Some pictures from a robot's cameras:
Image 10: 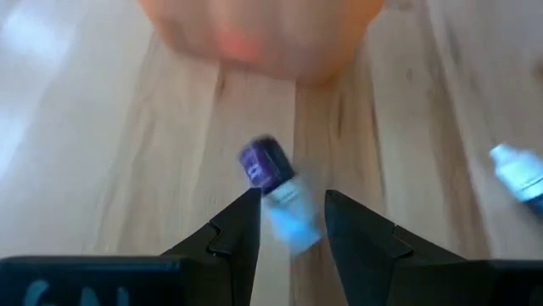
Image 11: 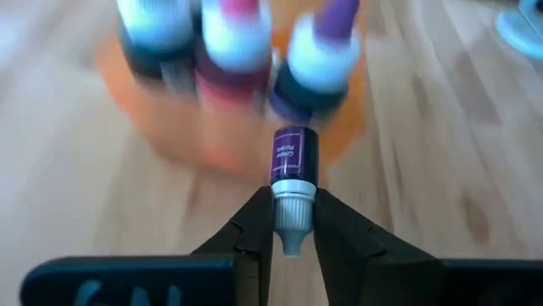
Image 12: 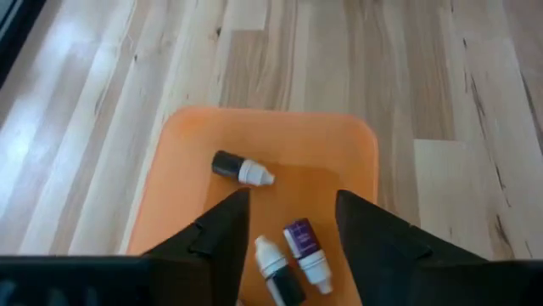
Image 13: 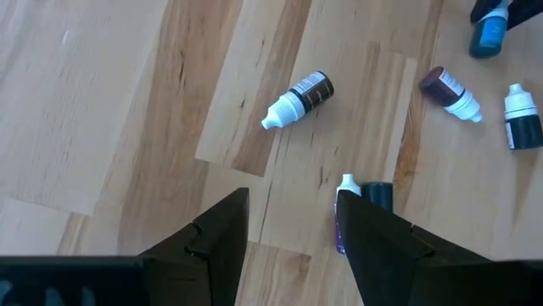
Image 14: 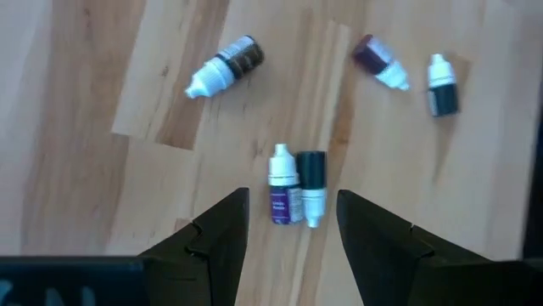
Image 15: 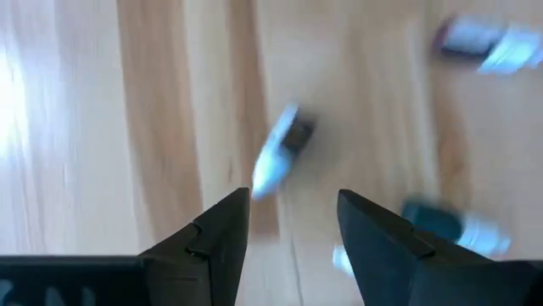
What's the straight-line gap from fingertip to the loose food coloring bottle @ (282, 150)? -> Roughly 0.039 m.
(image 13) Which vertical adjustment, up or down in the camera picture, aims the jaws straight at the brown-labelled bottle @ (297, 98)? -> Up.
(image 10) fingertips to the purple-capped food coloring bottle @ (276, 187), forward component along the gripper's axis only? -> Roughly 0.006 m.
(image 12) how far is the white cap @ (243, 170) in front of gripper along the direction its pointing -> Roughly 0.094 m.
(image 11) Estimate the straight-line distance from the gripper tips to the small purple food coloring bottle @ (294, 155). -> Roughly 0.021 m.
